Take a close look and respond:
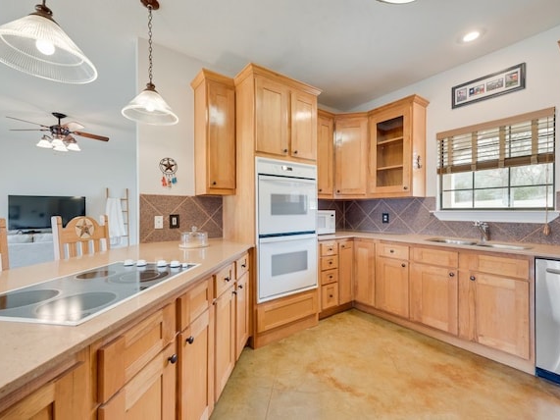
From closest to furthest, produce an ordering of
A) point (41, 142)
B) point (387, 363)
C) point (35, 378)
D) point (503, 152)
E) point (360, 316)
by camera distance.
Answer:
point (35, 378) < point (387, 363) < point (503, 152) < point (360, 316) < point (41, 142)

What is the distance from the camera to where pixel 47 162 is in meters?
5.38

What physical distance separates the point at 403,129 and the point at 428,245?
135 centimetres

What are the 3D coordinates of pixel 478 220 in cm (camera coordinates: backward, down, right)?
(-257, 10, 195)

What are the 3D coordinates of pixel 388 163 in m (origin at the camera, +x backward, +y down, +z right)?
(-3.22, -0.58, 1.35)

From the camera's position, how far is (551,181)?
2.19 m

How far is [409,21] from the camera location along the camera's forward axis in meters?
2.05

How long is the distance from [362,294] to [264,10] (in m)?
2.89

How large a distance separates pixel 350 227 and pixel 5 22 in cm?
406

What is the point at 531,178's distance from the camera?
233 centimetres

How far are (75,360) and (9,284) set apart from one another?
0.73 m

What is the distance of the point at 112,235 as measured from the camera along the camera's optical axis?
19.4 ft

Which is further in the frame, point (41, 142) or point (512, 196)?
point (41, 142)

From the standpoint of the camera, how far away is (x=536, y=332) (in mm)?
1826

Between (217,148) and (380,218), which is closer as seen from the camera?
(217,148)

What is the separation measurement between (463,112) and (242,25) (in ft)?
7.67

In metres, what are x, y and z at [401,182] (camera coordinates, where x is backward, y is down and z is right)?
(-3.07, -0.33, 1.44)

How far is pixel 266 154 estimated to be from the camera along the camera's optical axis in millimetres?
2230

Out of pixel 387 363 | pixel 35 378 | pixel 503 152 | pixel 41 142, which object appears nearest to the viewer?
pixel 35 378

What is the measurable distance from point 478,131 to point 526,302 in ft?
5.32

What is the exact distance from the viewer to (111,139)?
533cm

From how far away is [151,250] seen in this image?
1822 millimetres
